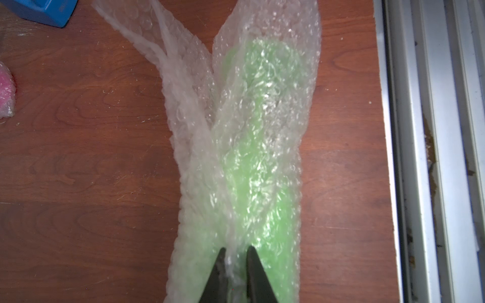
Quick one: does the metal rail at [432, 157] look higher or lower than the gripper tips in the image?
higher
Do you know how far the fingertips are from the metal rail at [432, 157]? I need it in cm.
19.9 centimeters
